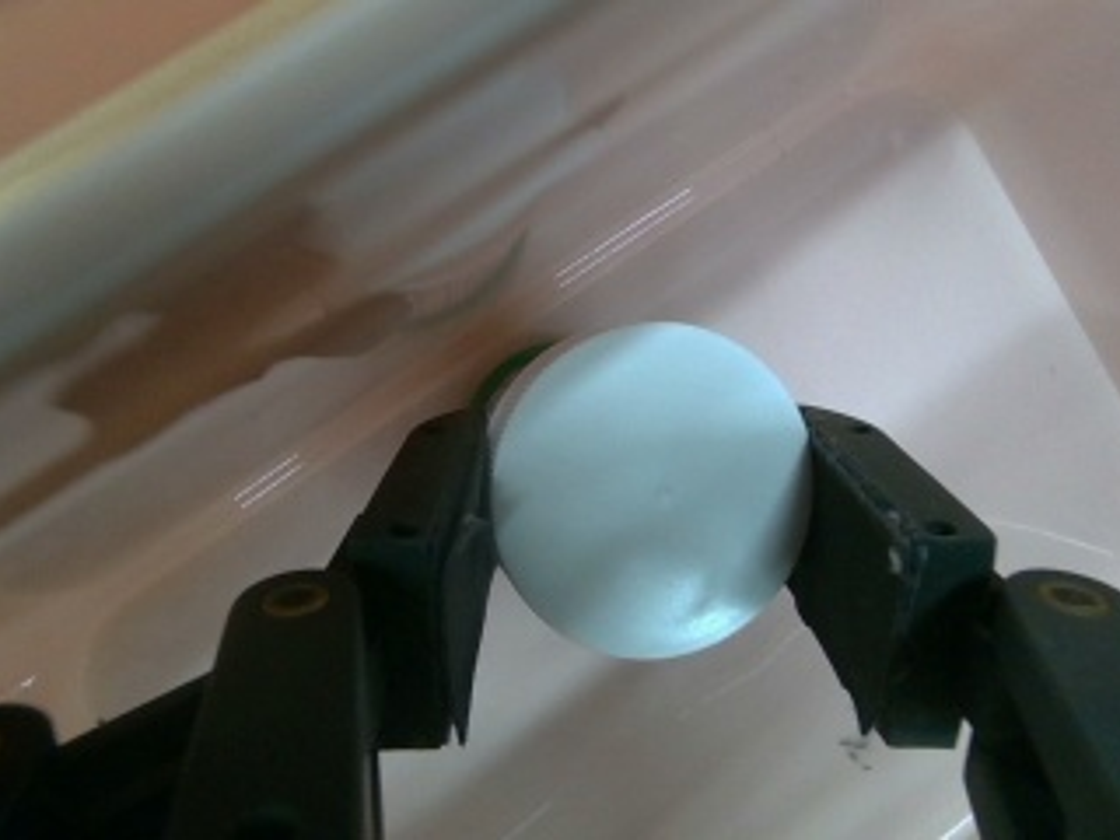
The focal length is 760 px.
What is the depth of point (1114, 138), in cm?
13.1
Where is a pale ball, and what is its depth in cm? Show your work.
Position in the image: (649, 491)
Edges: (651, 323), (651, 659)
Size in pixels = 659 - 323 = 336 px
Real size ≈ 3.8 cm
Distance from the camera = focal length · real size / size in pixels = 760 · 3.8 / 336 = 8.6 cm
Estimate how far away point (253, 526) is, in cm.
13.8
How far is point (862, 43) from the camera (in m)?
0.15
